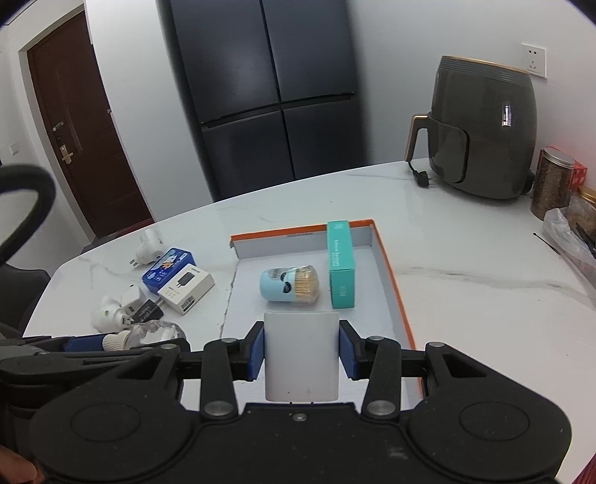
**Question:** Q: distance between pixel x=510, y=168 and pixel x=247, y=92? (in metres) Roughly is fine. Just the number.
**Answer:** 1.15

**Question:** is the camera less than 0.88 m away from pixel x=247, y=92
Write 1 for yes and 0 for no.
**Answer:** 0

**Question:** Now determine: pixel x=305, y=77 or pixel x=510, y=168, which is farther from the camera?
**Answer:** pixel x=305, y=77

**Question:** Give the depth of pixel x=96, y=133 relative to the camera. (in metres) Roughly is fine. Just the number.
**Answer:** 1.64

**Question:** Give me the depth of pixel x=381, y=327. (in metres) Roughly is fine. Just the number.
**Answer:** 0.33

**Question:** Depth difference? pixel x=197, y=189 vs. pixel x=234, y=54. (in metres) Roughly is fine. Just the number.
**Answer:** 0.34

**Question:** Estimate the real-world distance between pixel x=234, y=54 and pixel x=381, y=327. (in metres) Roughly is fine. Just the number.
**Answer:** 1.29

